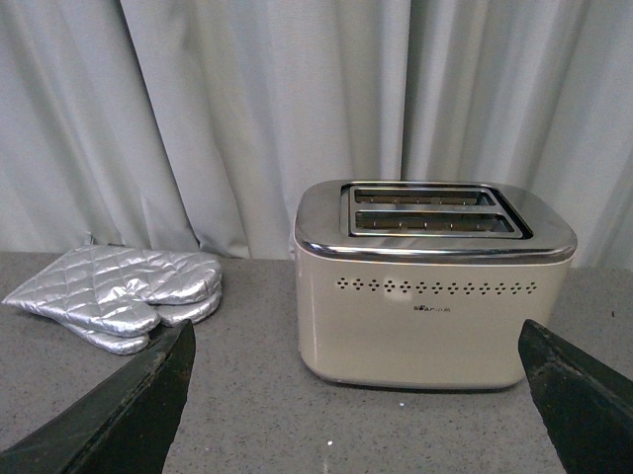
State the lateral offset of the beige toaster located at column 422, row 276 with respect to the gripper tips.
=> From here, 79 mm to the right.
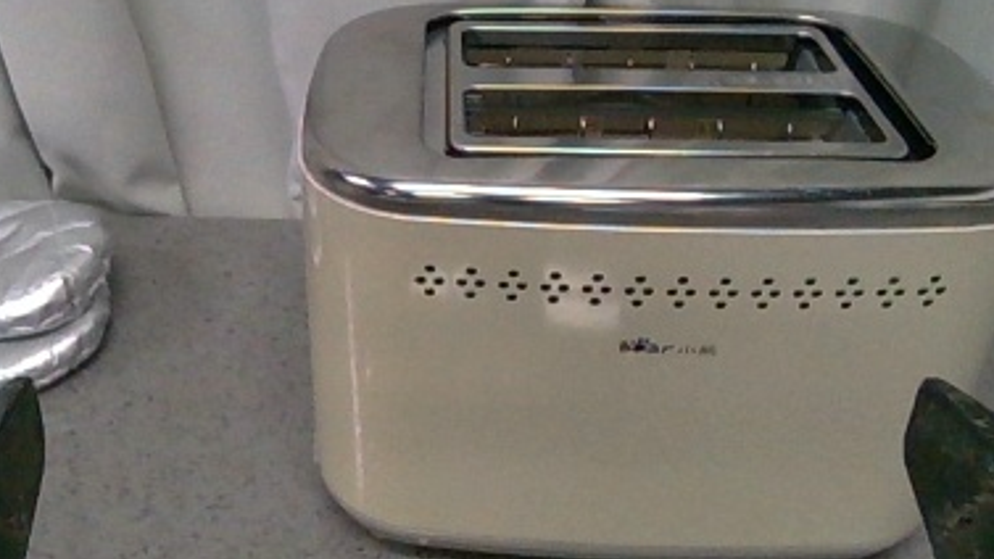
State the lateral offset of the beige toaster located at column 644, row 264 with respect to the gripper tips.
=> From here, 78 mm to the right.
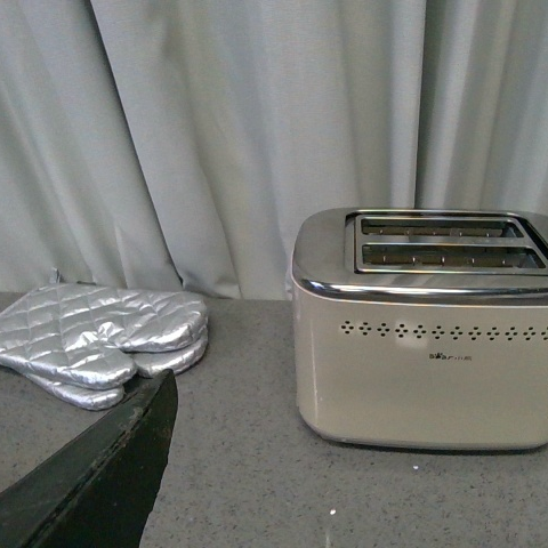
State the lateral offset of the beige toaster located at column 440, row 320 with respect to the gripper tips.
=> From here, 79 mm to the right.
